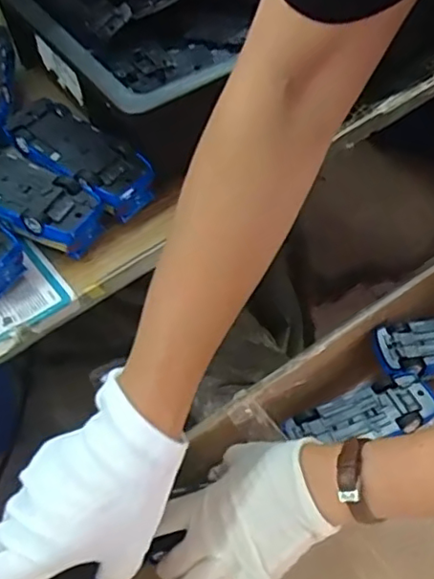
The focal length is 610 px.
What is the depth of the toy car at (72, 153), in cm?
49.2
